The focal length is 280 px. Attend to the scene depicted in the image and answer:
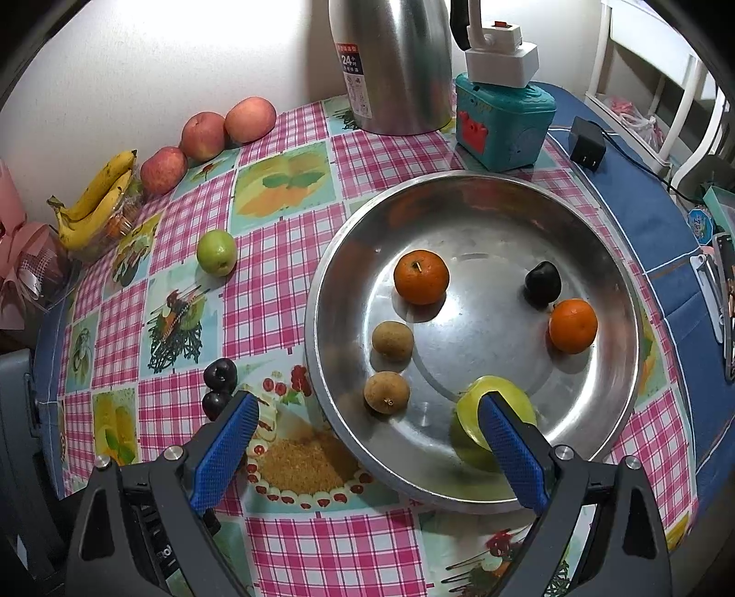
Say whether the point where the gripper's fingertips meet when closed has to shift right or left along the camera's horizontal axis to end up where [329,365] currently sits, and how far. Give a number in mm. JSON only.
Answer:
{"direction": "left", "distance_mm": 23}

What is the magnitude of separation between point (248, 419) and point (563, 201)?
0.250 metres

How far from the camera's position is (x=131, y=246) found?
0.293m

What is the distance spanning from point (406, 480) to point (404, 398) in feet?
0.155

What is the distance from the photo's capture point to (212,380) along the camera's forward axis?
0.585 feet

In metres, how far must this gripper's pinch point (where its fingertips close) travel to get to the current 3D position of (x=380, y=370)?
0.053

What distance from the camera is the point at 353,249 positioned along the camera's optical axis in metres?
0.193

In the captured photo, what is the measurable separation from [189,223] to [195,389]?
7.80 inches

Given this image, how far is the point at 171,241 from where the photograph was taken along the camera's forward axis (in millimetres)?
270

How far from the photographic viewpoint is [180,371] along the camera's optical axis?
209 millimetres

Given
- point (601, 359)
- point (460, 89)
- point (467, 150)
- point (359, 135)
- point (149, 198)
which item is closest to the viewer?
point (601, 359)

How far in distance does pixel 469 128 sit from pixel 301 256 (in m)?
0.202

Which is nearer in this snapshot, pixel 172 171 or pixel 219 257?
pixel 219 257

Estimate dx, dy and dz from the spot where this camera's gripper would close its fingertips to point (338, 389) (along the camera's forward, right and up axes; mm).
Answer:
(30, -17, -6)

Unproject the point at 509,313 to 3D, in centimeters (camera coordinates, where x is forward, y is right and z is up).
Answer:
(18.2, 10.2, 0.2)

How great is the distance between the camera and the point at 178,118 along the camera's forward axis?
0.950ft

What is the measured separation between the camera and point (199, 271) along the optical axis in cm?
24.6

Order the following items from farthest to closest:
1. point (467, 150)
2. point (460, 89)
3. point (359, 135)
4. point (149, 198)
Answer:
point (149, 198) > point (359, 135) > point (467, 150) > point (460, 89)

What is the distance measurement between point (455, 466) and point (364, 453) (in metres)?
0.060

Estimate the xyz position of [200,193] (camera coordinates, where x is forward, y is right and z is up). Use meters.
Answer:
(0.294, -0.214, 0.159)

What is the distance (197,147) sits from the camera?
29.7 centimetres

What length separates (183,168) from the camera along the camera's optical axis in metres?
0.318

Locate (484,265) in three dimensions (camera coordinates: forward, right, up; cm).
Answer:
(19.8, 8.9, 3.8)

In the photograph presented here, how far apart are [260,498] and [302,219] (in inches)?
9.27

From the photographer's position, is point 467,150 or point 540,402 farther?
point 467,150

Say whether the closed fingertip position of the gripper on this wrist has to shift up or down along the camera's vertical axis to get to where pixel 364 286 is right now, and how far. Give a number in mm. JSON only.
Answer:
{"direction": "up", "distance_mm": 58}
